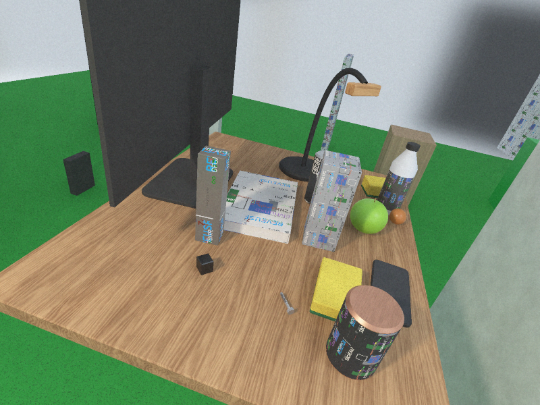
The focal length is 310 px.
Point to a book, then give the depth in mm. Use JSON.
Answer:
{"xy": [260, 206], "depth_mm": 691}

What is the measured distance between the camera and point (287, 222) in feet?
2.152

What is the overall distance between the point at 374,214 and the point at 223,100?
52.9 cm

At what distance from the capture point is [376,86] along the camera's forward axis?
709 mm

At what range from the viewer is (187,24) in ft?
1.848

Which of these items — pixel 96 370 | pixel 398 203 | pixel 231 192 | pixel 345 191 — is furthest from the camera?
pixel 96 370

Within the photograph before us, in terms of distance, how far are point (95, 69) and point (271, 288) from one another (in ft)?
1.333

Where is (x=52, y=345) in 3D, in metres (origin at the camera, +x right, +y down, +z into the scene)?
(-0.931, 0.610, 1.305)

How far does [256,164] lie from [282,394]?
66.4 centimetres

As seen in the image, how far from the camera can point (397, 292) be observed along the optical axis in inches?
21.80

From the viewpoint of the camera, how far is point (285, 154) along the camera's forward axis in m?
1.042

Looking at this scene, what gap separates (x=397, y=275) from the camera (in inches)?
23.38

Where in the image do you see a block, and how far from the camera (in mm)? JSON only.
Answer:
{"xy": [204, 264], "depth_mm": 516}

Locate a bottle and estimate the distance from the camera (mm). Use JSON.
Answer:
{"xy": [399, 178], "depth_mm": 745}

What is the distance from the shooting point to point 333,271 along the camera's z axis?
1.787 feet

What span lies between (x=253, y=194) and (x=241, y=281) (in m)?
0.254

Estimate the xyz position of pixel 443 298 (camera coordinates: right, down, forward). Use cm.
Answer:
(66.0, 36.4, 116.3)

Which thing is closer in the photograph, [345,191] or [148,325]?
[148,325]

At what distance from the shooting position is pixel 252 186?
2.506 ft

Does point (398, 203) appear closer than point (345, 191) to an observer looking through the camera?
No

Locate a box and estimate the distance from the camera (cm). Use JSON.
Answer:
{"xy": [331, 200], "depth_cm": 57.6}
